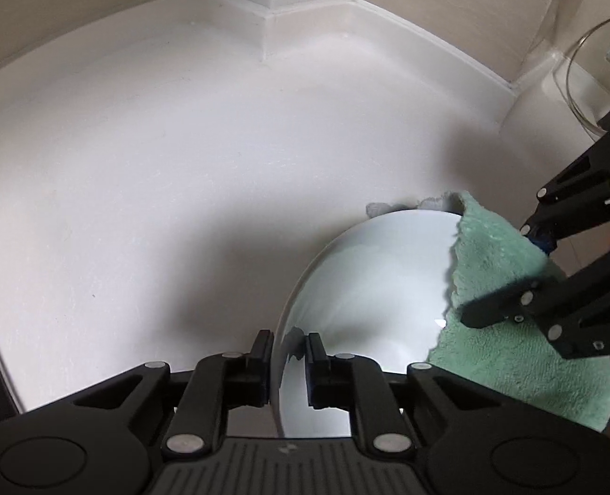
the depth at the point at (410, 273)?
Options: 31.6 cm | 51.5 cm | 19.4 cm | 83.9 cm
19.4 cm
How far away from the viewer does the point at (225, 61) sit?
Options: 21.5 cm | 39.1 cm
39.1 cm
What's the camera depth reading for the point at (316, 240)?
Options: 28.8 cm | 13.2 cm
28.8 cm
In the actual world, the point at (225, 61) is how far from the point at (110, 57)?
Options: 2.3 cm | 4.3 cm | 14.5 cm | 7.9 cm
14.5 cm
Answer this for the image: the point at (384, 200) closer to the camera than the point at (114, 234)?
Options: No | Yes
No
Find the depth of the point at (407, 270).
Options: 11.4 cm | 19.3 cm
19.3 cm
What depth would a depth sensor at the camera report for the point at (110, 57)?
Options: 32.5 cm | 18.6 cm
32.5 cm
